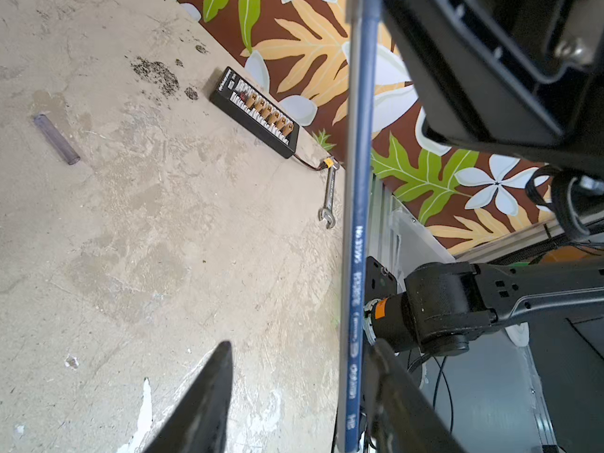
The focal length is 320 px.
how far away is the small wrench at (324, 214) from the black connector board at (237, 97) 0.207 m
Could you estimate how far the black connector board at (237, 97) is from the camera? 0.447 m
